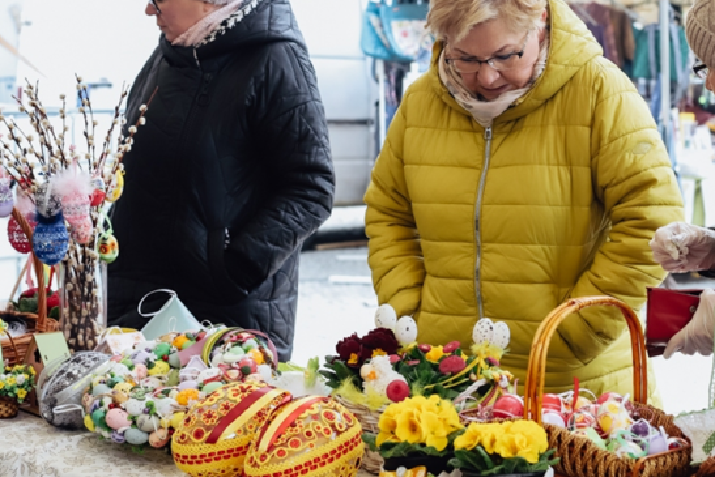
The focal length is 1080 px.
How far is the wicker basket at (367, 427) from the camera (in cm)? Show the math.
Edge pixels: (348, 400), (375, 474)
Actual size ≈ 11.6 cm
Size in the image = sqrt((375 - 348)^2 + (474 - 400)^2) = 79 px
Distance = focal length * actual size / size in the image = 1080 * 11.6 / 79 = 158.6 cm
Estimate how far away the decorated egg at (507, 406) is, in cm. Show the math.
Edge pixels: (492, 406), (523, 406)
Actual size ≈ 4.3 cm
Size in the image = 523 - 492 = 31 px
Distance = focal length * actual size / size in the image = 1080 * 4.3 / 31 = 149.8 cm
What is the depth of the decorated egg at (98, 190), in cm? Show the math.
Edge pixels: (96, 177), (96, 207)
Actual size ≈ 5.5 cm
Size in the image = 207 - 177 = 30 px
Distance = focal length * actual size / size in the image = 1080 * 5.5 / 30 = 198.0 cm
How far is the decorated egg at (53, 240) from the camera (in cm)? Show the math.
Edge pixels: (51, 216), (51, 265)
Actual size ≈ 8.8 cm
Size in the image = 265 - 216 = 49 px
Distance = focal length * actual size / size in the image = 1080 * 8.8 / 49 = 194.0 cm
